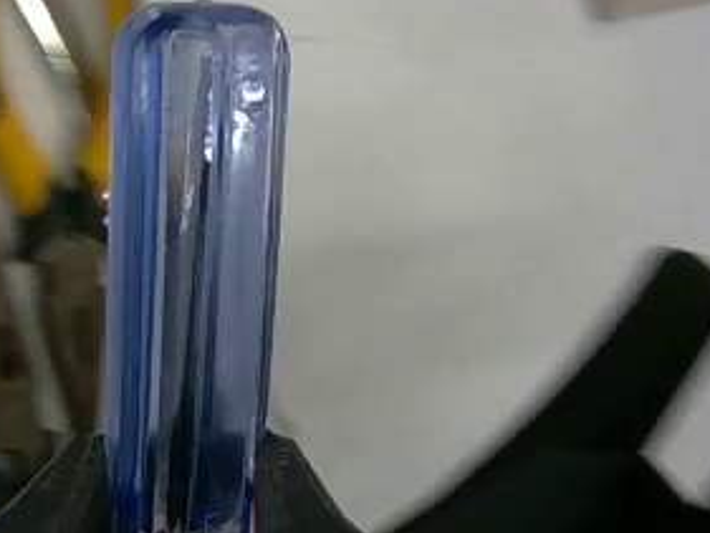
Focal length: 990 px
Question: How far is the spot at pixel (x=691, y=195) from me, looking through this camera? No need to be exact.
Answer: The depth is 60 cm.

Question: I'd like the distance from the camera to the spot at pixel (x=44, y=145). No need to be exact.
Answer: Roughly 28 cm from the viewpoint.

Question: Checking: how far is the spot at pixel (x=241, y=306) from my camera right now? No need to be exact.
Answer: I'd estimate 13 cm.

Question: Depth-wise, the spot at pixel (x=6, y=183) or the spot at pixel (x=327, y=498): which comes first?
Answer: The spot at pixel (x=327, y=498) is in front.

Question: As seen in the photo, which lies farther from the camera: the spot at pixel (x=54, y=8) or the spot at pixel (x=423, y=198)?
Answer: It would be the spot at pixel (x=423, y=198).

